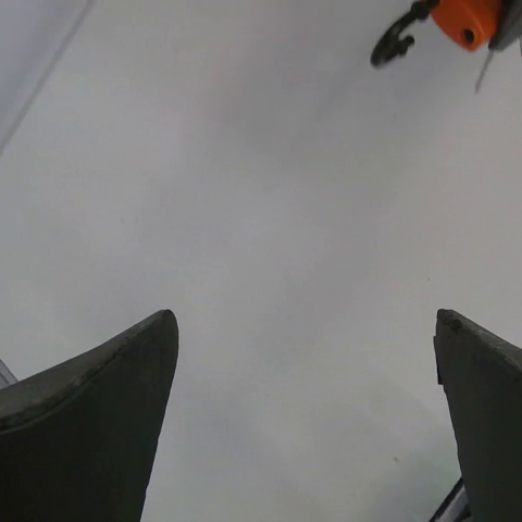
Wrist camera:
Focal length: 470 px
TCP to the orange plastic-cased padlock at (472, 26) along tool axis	162 millimetres
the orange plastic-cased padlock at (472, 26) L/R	Right
